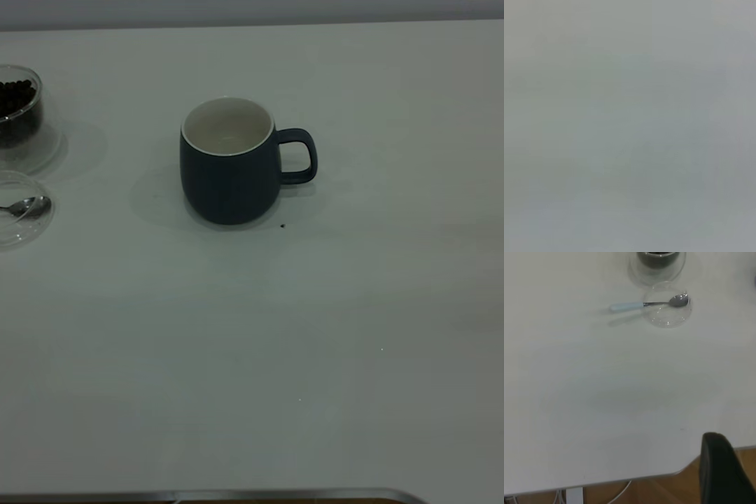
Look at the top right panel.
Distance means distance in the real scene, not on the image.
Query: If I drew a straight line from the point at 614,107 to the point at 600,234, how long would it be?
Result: about 11.4 cm
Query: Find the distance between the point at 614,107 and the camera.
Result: about 51.2 cm
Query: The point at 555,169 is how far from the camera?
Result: about 48.6 cm
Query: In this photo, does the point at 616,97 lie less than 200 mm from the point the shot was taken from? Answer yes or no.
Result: no
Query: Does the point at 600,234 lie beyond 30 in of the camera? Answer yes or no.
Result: no
